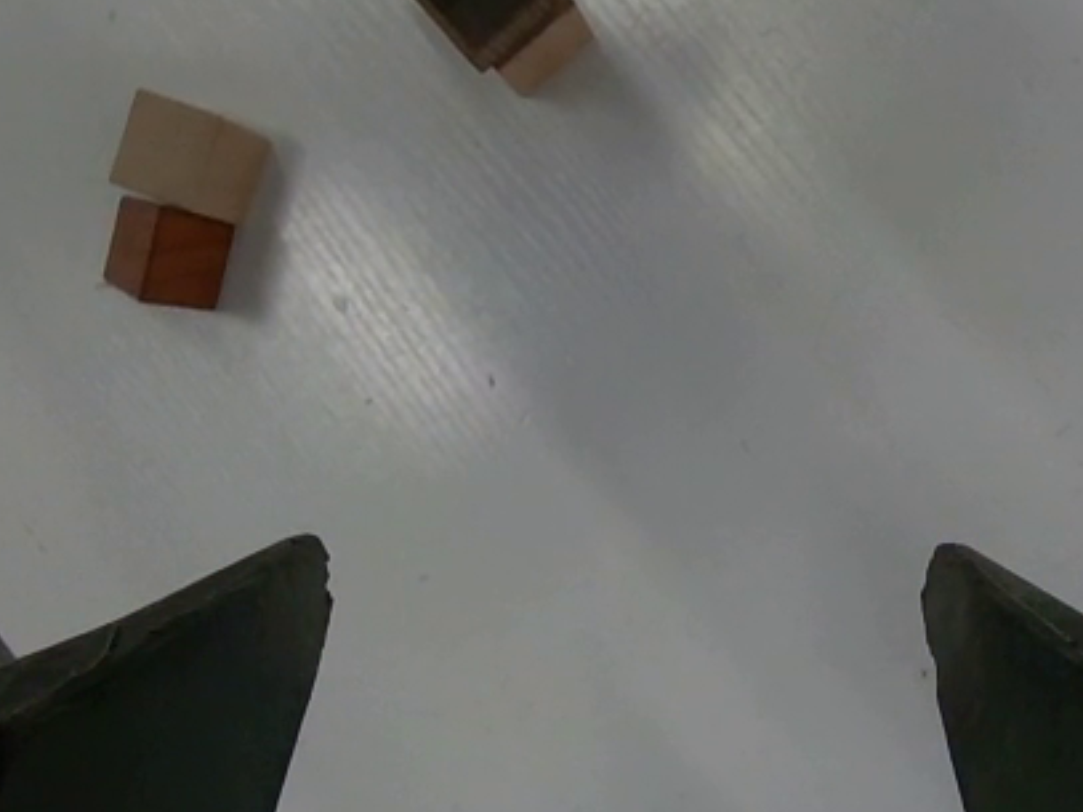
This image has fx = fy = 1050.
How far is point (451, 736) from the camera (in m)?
0.34
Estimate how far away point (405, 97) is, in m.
0.33
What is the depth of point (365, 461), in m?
0.34
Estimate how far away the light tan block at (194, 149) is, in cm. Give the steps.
Actual span ≈ 2.9 cm
Opposite edges: (175, 205), (207, 112)
Span in pixels = sqrt((207 - 175)^2 + (205 - 112)^2) = 98 px
Depth = focal length * actual span / span in pixels = 1050 * 2.9 / 98 = 31.1 cm
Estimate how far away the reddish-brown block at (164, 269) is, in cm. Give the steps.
Actual span ≈ 2.9 cm
Opposite edges: (156, 302), (179, 209)
Span in pixels = sqrt((179 - 156)^2 + (302 - 209)^2) = 96 px
Depth = focal length * actual span / span in pixels = 1050 * 2.9 / 96 = 31.7 cm
